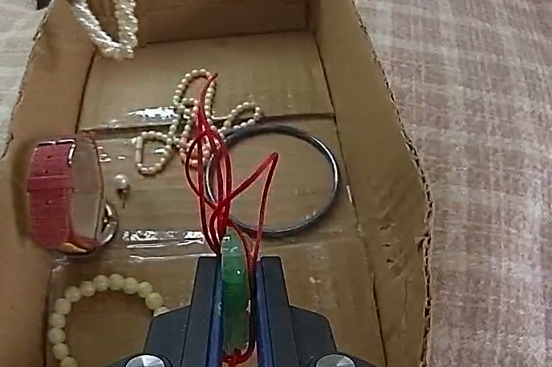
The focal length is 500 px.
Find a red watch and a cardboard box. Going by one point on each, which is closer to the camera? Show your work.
Red watch: at (72, 221), depth ≈ 20.0 cm
Cardboard box: at (273, 22), depth ≈ 32.2 cm
Comparison: 20.0 < 32.2
Answer: red watch
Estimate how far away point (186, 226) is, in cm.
24.1
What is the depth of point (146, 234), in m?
0.24
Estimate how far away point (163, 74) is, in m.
0.31
